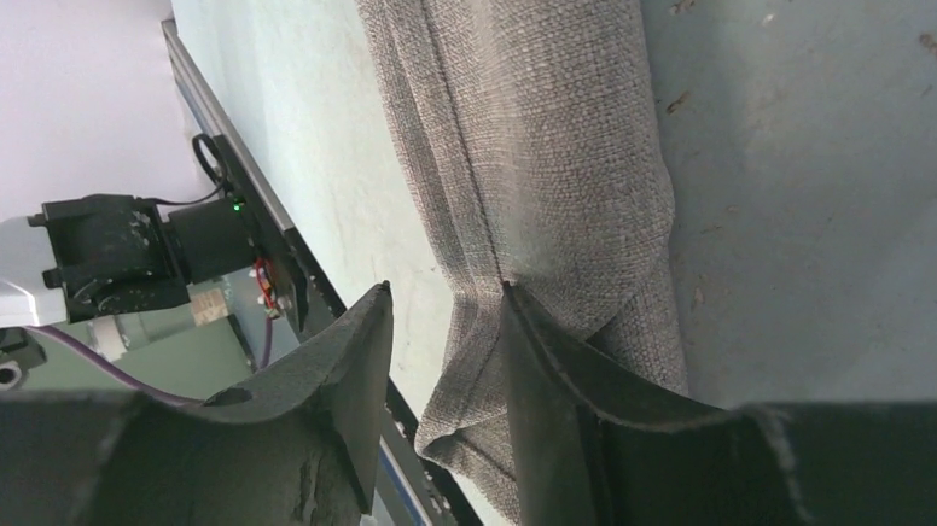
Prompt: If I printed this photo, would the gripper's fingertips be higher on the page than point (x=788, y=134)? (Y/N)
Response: N

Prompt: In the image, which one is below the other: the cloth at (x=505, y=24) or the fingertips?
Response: the fingertips

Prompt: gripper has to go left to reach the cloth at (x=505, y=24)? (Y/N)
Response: N

